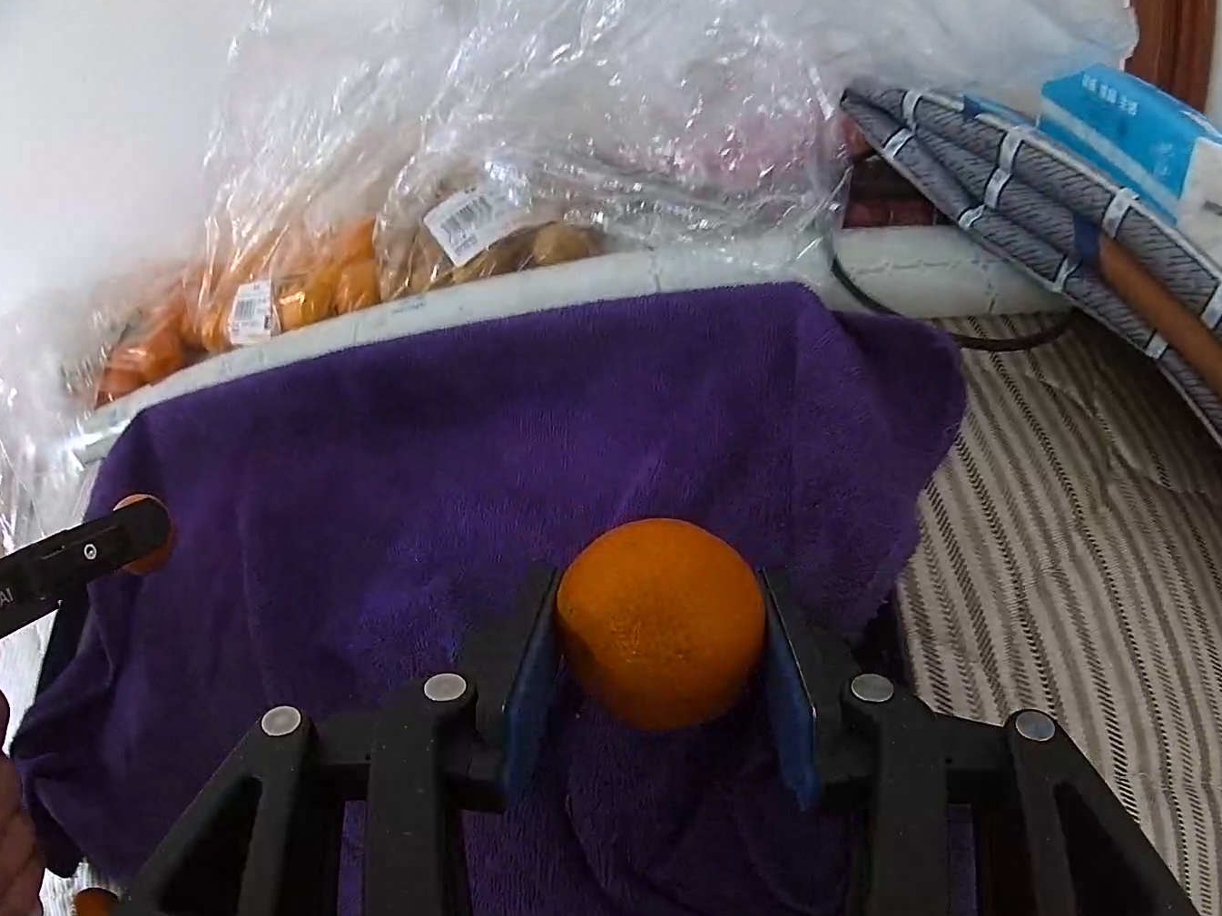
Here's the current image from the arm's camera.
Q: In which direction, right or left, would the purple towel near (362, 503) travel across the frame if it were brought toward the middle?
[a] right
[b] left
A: [a] right
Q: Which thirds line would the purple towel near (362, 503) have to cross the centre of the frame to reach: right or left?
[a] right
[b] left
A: [a] right
